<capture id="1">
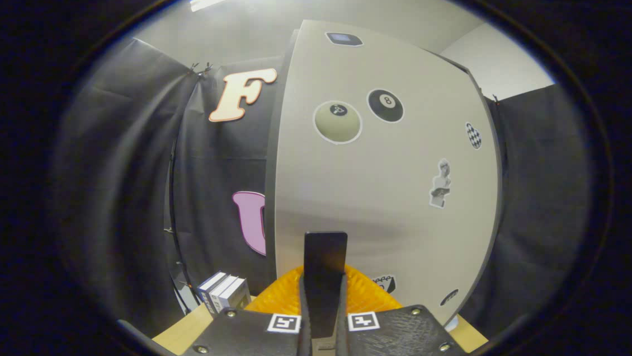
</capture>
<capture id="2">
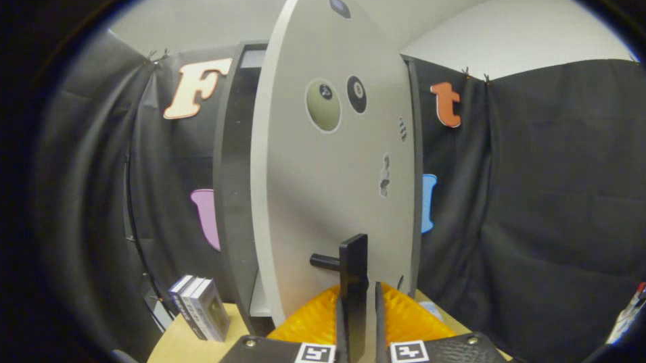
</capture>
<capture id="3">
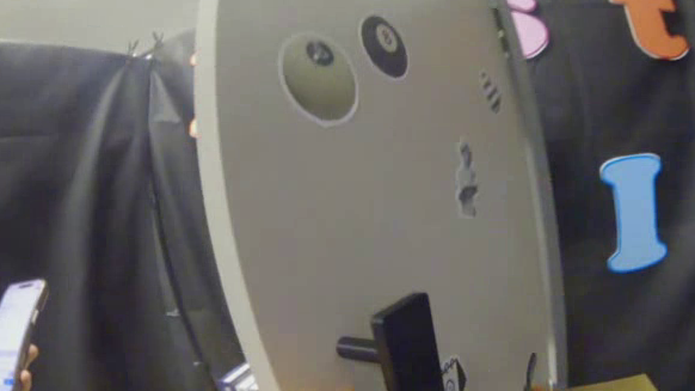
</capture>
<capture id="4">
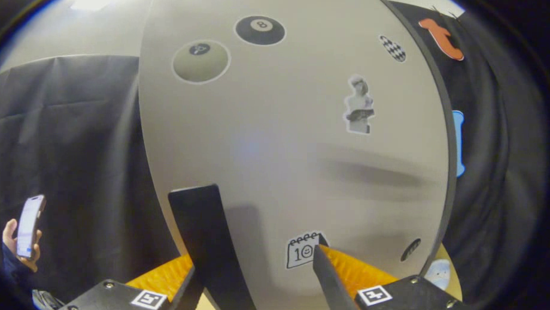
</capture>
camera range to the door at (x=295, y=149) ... 13.3 centimetres
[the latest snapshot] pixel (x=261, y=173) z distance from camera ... 12.8 centimetres
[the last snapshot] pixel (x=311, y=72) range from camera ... 13.6 centimetres
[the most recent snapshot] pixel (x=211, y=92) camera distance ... 12.1 centimetres
